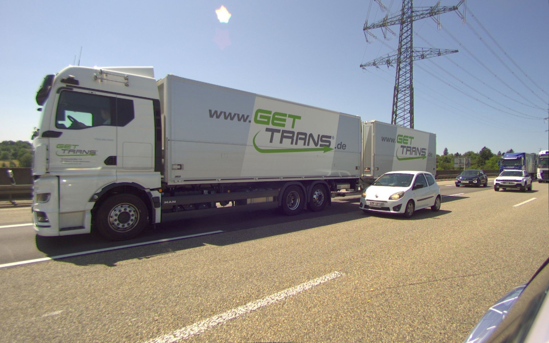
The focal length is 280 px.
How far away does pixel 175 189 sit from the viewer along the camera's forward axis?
7306mm

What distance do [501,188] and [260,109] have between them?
71.2 feet

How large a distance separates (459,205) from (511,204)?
275 centimetres

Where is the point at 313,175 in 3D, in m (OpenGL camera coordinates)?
(1.47, -0.23, -9.83)

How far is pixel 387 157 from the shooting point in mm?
13148

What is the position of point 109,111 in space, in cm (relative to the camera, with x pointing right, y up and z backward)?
(-348, 117, -613)

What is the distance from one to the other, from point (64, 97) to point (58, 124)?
0.51 m

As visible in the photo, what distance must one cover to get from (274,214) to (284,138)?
7.90 ft

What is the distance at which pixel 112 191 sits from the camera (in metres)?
6.17

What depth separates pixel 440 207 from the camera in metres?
10.5

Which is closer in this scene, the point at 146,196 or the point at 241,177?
the point at 146,196

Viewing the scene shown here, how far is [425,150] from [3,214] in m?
18.6

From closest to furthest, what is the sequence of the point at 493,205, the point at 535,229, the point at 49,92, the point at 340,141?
1. the point at 49,92
2. the point at 535,229
3. the point at 340,141
4. the point at 493,205

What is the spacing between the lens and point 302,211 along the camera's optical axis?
10.2 m

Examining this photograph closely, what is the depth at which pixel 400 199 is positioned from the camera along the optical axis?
880 centimetres

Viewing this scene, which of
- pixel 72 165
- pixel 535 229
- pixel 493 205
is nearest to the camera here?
pixel 72 165

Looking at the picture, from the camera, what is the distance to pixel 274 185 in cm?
933

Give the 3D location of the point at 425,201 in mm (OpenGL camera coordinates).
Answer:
(5243, -1074, -9595)

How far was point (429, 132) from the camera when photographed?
16.3 meters

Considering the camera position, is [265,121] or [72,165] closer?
[72,165]

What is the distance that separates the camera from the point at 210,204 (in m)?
7.39

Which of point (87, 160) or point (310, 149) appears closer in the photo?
point (87, 160)

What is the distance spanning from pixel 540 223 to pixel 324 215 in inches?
231
